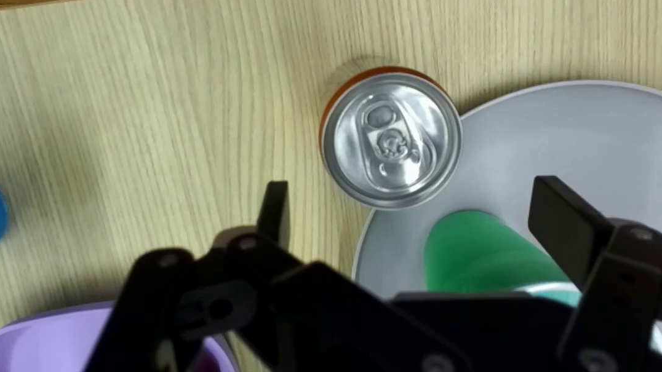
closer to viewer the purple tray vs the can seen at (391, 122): the can
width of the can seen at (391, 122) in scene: 5.4 centimeters
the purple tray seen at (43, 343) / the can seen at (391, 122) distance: 29.7 centimeters
